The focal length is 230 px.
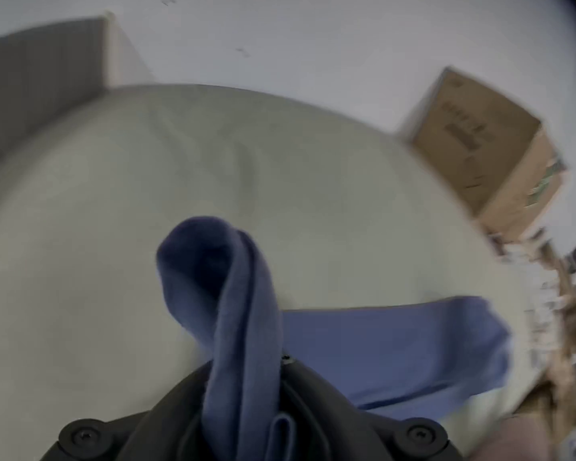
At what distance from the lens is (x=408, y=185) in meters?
0.62

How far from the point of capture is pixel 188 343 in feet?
0.54

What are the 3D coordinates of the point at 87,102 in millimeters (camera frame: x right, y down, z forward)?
(-580, -419, 434)

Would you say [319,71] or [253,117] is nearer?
[253,117]

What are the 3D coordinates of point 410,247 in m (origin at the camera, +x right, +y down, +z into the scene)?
(0.232, 0.027, 0.394)

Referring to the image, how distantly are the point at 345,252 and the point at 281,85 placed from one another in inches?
34.44

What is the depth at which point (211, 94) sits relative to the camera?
63.2 cm

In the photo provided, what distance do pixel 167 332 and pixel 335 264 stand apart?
211 millimetres

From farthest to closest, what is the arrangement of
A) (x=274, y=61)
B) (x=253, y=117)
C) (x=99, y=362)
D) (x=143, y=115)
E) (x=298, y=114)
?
1. (x=274, y=61)
2. (x=298, y=114)
3. (x=253, y=117)
4. (x=143, y=115)
5. (x=99, y=362)

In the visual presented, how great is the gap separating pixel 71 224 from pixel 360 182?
20.37 inches

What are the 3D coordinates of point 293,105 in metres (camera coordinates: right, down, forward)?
(0.033, -0.468, 0.782)

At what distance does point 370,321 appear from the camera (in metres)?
0.24

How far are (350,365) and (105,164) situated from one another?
43.0 cm

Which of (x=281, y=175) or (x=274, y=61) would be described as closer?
(x=281, y=175)

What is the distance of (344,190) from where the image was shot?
1.409 ft

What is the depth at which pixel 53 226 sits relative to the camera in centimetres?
17.2

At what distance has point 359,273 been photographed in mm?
294

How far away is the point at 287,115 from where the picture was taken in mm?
657

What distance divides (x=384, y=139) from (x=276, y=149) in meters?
0.72

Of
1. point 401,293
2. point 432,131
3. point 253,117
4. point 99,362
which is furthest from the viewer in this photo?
point 432,131

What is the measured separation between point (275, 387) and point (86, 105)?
0.79m

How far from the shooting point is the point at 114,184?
0.821 ft
